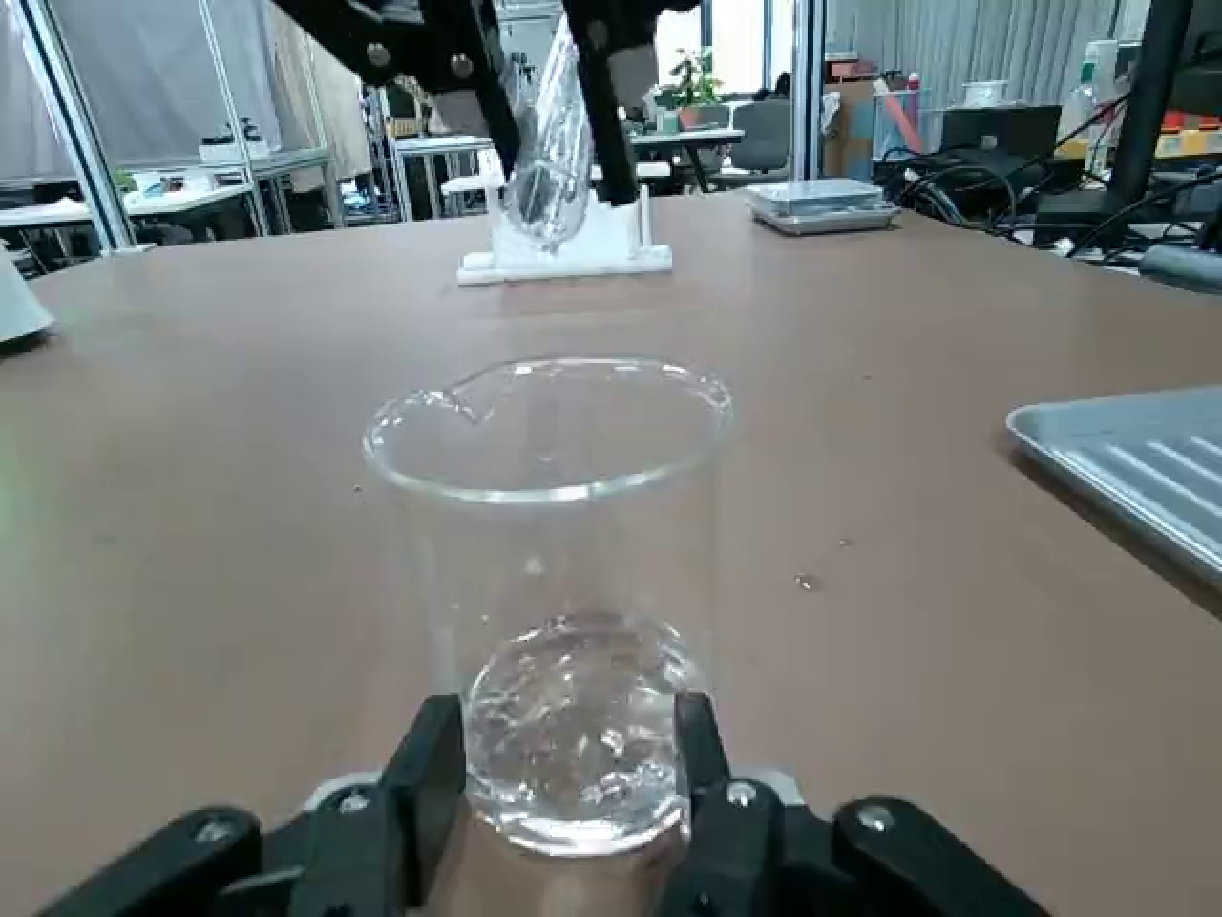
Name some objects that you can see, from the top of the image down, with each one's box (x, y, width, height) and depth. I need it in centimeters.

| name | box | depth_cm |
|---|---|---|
| silver digital scale | [743, 178, 158, 57] | 88.2 |
| white plastic stand | [456, 185, 216, 100] | 75.4 |
| white plastic stand | [0, 245, 53, 99] | 63.9 |
| gray metal tray | [1006, 386, 216, 199] | 31.3 |

